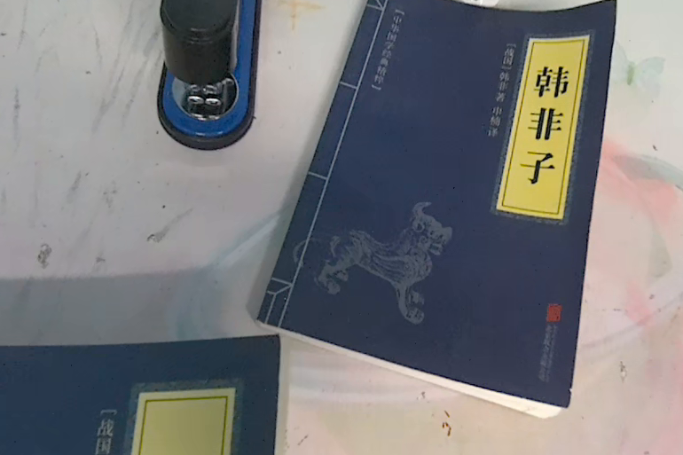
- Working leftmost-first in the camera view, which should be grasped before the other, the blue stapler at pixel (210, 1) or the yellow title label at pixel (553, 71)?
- The blue stapler.
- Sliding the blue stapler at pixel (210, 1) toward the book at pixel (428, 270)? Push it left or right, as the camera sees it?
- Right.
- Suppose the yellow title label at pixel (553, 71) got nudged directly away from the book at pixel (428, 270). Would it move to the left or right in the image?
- Right.
